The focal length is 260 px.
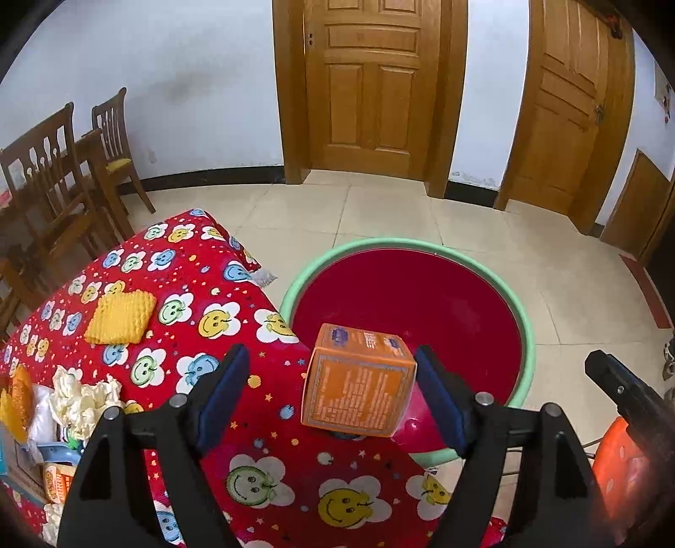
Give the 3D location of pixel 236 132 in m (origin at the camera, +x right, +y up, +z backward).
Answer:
(-0.601, 0.901, -1.334)

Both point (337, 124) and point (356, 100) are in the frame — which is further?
point (337, 124)

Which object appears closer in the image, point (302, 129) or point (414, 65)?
point (414, 65)

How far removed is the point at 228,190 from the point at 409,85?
1.308 m

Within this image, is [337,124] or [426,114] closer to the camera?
[426,114]

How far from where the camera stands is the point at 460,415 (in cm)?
6.6

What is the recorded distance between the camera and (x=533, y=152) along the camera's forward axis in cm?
118.5

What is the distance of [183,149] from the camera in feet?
4.683

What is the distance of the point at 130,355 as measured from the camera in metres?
0.161

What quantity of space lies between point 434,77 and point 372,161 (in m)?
0.703

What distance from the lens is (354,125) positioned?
1.409m

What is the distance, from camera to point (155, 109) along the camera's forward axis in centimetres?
118.0

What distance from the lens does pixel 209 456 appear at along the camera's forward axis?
0.380 ft

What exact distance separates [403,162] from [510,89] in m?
0.860

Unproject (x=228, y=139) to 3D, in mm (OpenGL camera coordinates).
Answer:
(-672, 881, -1369)

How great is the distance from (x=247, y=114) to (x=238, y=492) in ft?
5.376

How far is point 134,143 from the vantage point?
4.500ft

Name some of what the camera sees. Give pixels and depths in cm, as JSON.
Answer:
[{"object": "yellow sponge-like square", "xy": [120, 316], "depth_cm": 17.1}, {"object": "red smiley-flower cloth", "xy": [169, 321], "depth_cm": 18.8}, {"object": "orange carton", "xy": [358, 386], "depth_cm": 10.5}]
